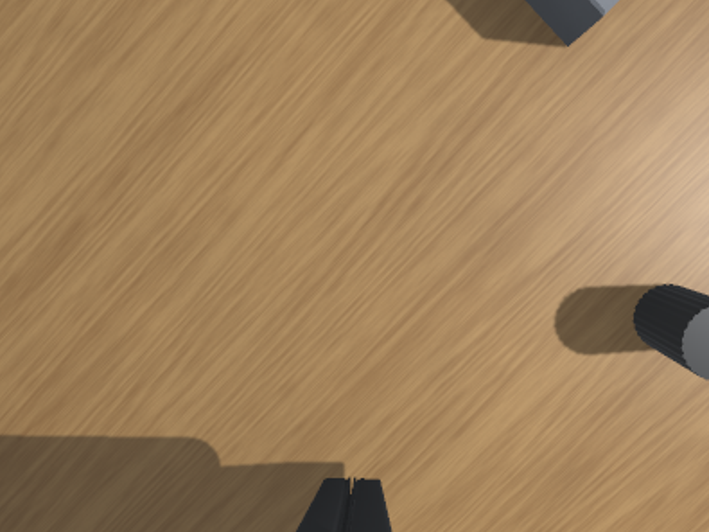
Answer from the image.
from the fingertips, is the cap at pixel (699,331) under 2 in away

Nope.

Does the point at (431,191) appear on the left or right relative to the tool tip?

Right.

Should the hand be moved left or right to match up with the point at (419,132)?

Right.

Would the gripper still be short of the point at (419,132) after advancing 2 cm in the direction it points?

Nope.

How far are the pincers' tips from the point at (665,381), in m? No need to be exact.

About 0.09 m.

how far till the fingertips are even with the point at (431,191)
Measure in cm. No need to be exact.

About 1 cm.

